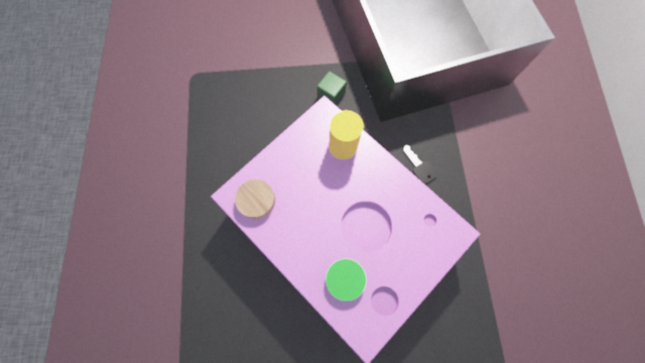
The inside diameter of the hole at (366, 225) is 4 centimetres.
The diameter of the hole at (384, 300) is 2 centimetres.
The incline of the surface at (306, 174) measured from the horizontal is 0°.
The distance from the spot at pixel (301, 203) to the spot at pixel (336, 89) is 14 centimetres.
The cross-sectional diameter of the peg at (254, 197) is 3 centimetres.
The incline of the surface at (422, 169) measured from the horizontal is 1°.
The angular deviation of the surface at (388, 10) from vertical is 90°.
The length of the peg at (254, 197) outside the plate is 1 centimetre.
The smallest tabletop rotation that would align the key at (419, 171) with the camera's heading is 33°.
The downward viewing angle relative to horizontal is 74°.
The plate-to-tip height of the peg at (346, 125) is 4 centimetres.
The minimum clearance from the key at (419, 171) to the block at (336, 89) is 9 centimetres.
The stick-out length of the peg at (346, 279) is 1 centimetre.
